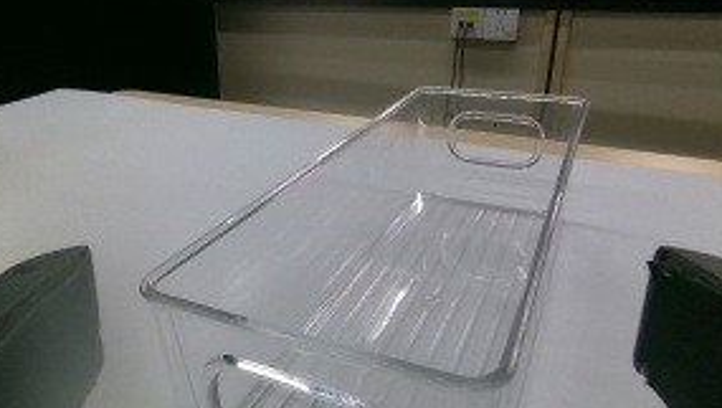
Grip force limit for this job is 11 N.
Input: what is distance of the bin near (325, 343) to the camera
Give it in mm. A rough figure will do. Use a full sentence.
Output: The camera is separated from the bin near (325, 343) by 124 millimeters.
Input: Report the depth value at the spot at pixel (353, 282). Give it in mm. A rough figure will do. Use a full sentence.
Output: The z-distance from the camera to the spot at pixel (353, 282) is 283 millimeters.
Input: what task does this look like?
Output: probably handling the clear bin
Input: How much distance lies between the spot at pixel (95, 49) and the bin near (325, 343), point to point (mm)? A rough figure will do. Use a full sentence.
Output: The Euclidean distance from the spot at pixel (95, 49) to the bin near (325, 343) measures 1500 millimeters.
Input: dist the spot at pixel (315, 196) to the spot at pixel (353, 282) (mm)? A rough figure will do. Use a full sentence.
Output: distance from the spot at pixel (315, 196) to the spot at pixel (353, 282) is roughly 66 millimeters
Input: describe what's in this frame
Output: A clear plastic bin with cutout handles and a ribbed bottom sits empty on a white table between two dark gripper fingers, with a wall outlet in the background.
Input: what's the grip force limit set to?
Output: 11 N
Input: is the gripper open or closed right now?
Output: open
